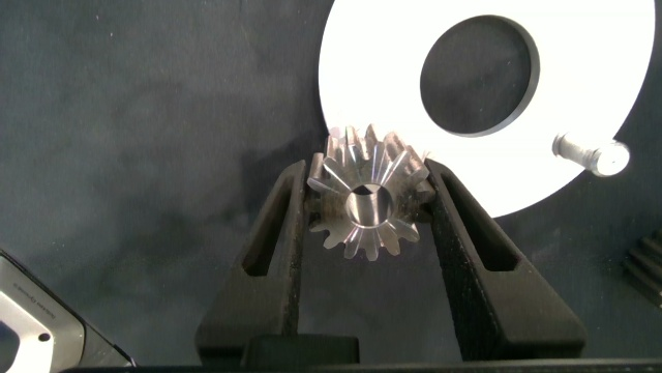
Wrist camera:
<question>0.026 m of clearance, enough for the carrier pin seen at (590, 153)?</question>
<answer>yep</answer>
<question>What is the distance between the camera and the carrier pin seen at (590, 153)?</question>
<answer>around 0.13 m</answer>
